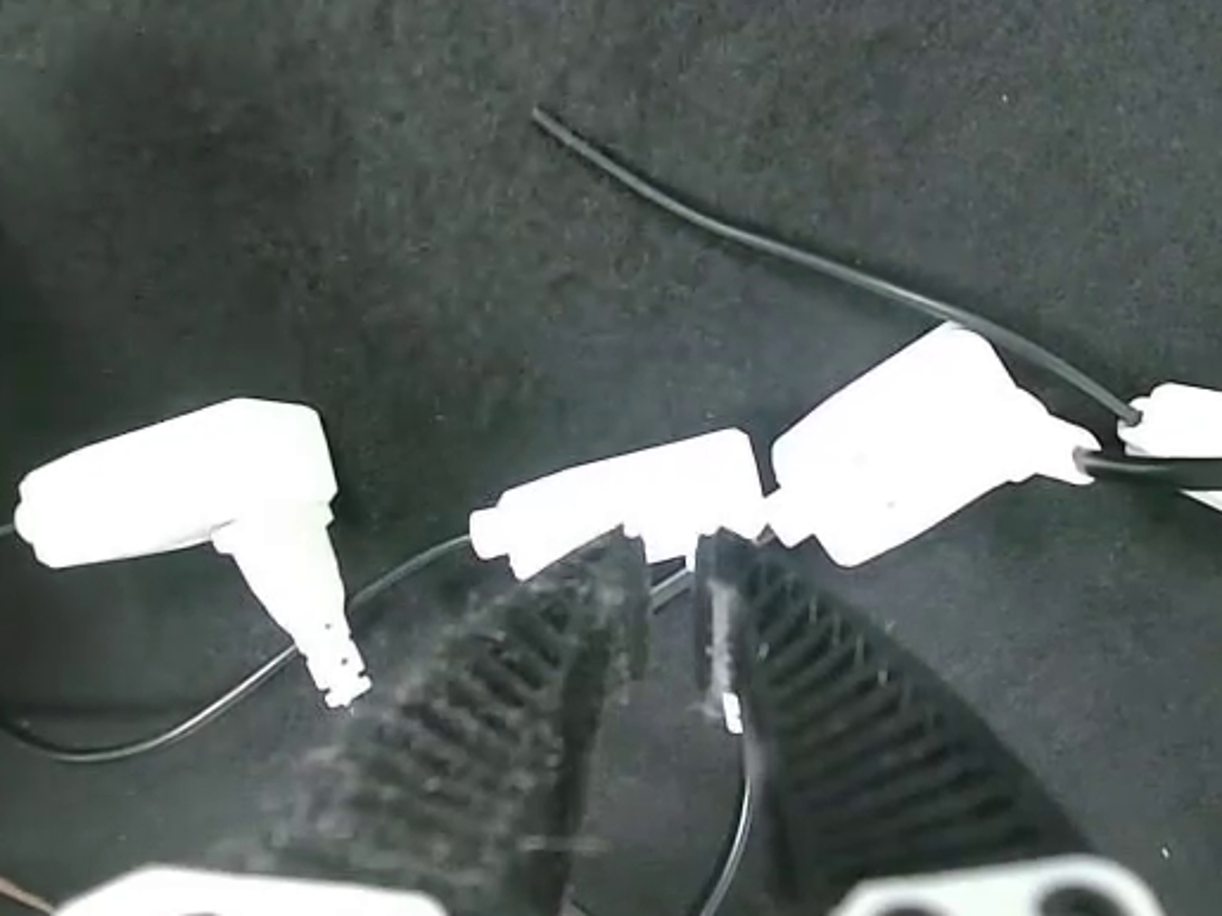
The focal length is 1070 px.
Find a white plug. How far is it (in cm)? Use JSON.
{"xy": [613, 499], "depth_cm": 20.5}
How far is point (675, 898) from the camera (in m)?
0.253
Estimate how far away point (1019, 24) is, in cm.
21.1
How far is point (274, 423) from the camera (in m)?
0.205
